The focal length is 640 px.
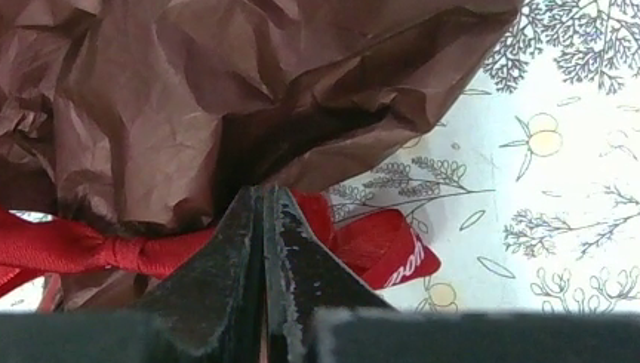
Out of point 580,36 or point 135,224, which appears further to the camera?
point 580,36

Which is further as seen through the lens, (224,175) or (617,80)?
(617,80)

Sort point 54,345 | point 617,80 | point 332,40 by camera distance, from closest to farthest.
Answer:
point 54,345 < point 332,40 < point 617,80

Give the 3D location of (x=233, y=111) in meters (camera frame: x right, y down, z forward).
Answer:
(-0.024, -0.019, 0.174)

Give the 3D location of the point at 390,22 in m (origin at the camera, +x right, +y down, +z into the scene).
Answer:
(0.018, -0.042, 0.168)

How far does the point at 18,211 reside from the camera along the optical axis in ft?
0.65

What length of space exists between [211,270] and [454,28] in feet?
0.36

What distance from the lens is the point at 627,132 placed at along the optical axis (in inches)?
8.70

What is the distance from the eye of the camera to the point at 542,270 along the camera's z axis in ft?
0.76

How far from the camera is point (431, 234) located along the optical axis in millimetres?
239

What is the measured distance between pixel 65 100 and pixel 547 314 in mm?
174

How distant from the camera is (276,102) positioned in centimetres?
17.6

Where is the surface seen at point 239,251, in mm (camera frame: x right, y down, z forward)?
(-13, 11, 102)

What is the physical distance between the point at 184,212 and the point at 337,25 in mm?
67

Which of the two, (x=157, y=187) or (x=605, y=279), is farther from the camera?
(x=605, y=279)

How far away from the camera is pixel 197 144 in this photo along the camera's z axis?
0.18 meters

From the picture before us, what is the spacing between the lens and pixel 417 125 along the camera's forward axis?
7.35 inches

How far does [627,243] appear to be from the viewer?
226 millimetres

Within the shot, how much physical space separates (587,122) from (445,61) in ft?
0.24

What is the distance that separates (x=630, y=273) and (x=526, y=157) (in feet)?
0.17

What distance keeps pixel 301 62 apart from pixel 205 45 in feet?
0.09

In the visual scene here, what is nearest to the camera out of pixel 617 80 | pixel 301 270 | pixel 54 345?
pixel 54 345

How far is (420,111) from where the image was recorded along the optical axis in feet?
0.60
